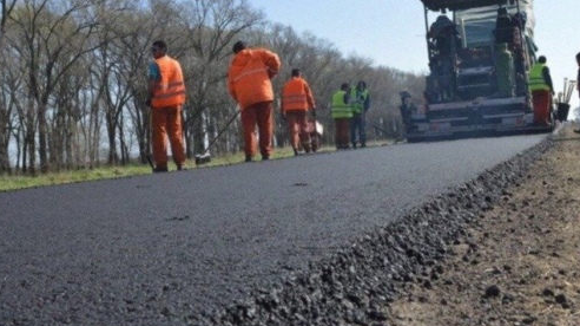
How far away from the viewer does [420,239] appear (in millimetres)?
3947

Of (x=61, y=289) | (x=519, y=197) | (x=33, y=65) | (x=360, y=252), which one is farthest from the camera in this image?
(x=33, y=65)

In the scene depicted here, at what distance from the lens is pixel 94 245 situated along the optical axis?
3486mm

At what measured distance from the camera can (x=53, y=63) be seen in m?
38.2

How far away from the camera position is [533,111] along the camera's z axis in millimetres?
18498

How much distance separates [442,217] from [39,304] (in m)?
2.70

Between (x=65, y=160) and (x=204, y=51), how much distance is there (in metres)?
14.4

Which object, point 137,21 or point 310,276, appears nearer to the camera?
point 310,276

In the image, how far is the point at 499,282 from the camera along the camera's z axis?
10.7 ft

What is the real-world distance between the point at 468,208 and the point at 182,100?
5704 millimetres

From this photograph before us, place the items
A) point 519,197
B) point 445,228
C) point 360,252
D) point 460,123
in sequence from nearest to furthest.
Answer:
point 360,252
point 445,228
point 519,197
point 460,123

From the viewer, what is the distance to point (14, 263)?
309cm

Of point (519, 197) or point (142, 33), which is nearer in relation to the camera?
point (519, 197)

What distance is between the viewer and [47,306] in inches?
92.4

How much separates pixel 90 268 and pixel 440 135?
16.6m

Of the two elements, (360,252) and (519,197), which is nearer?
(360,252)

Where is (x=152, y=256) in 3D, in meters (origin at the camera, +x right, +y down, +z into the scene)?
(-0.52, 0.35, 3.15)

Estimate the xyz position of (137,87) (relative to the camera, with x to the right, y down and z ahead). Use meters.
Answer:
(-8.37, -4.10, 45.22)

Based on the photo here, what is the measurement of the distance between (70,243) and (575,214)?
316 cm

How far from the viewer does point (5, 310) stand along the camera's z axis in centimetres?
231

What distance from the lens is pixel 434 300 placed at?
9.81 feet

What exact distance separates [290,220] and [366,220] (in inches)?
14.4

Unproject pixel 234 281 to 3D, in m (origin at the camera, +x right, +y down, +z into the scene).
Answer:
(-0.18, 0.38, 2.66)
